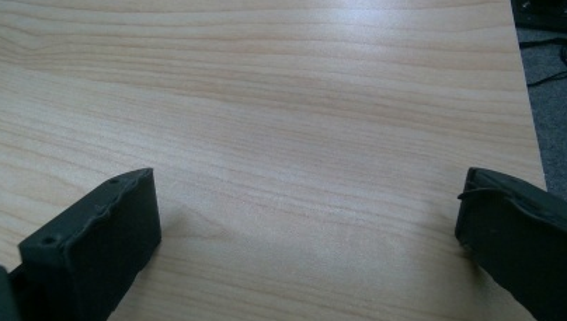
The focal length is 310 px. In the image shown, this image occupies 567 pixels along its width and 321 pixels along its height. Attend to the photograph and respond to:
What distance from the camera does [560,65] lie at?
119.2cm

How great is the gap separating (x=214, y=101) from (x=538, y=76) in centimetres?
148.1

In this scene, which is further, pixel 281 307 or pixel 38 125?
pixel 38 125

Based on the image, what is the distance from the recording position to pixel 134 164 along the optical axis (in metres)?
0.108

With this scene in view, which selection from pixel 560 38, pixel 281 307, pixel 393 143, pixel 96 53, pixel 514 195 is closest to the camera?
pixel 514 195

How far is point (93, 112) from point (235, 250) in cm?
7.9

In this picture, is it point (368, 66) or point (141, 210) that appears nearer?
point (141, 210)

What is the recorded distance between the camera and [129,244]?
0.070 m

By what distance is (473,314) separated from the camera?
0.086m

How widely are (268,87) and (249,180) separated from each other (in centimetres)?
4.1

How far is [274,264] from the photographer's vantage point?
0.093 metres

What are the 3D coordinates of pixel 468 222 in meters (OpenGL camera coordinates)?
(0.048, -0.016, -0.079)

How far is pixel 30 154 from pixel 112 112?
32mm

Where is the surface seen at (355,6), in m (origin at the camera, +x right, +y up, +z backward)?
(0.035, 0.074, -0.145)

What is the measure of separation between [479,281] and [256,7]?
0.141m

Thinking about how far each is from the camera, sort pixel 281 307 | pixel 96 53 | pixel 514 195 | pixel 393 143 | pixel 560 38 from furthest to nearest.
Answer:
1. pixel 560 38
2. pixel 96 53
3. pixel 393 143
4. pixel 281 307
5. pixel 514 195

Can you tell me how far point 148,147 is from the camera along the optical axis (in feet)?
0.364

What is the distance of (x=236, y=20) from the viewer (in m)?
0.141

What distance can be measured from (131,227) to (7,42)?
129mm

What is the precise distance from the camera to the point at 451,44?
0.134 meters

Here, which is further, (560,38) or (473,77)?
(560,38)

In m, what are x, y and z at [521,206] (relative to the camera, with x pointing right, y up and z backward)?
(0.050, -0.010, -0.064)

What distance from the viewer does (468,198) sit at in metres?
0.078
